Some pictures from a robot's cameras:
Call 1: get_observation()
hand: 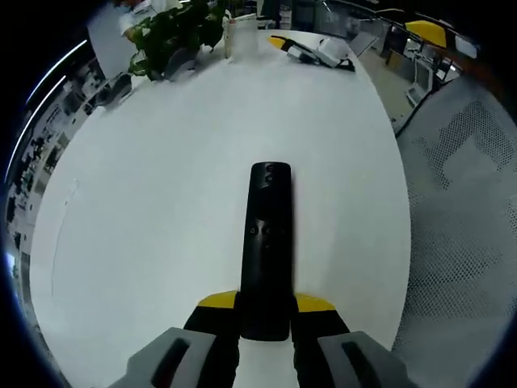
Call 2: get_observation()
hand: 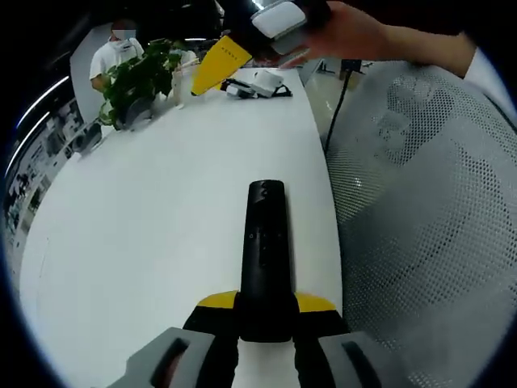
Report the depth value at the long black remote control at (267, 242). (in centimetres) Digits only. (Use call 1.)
11.5

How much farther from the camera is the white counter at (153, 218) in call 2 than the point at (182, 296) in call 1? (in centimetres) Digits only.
4.7

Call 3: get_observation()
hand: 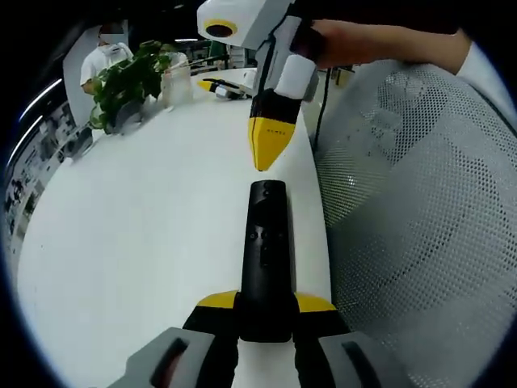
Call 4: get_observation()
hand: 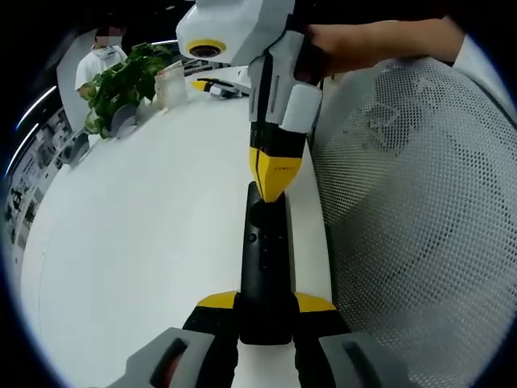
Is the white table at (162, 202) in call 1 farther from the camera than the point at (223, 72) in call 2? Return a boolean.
True

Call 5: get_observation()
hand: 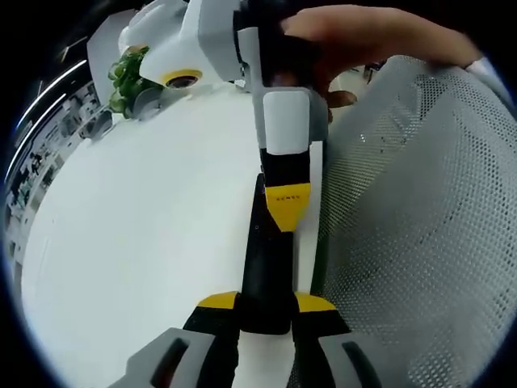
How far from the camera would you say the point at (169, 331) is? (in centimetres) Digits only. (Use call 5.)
5.4

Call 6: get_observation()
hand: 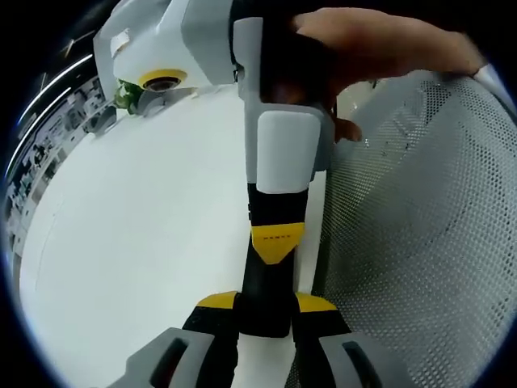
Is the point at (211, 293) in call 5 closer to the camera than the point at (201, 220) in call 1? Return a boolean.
True

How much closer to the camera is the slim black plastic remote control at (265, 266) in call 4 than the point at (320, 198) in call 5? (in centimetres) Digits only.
5.8

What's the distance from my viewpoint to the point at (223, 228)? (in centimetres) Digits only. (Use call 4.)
16.0

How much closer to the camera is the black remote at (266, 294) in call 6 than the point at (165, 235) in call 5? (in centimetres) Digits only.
4.4

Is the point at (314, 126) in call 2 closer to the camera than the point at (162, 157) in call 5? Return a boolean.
False

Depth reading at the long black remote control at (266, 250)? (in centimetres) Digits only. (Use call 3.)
13.0

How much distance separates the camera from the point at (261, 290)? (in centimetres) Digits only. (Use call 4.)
10.4

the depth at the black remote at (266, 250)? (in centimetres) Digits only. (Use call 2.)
12.3

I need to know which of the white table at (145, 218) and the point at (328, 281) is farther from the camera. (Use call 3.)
white table at (145, 218)

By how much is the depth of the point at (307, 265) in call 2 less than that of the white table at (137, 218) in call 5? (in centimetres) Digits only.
2.8

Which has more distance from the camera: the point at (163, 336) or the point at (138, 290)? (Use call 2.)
point at (138, 290)

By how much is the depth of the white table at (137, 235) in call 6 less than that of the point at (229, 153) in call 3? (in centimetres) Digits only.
8.6

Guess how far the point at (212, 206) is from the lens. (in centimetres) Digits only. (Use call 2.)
17.7

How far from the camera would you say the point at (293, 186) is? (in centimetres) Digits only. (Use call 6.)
6.3

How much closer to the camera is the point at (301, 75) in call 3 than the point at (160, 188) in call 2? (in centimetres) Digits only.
11.4

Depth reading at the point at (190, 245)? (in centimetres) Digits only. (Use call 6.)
14.6

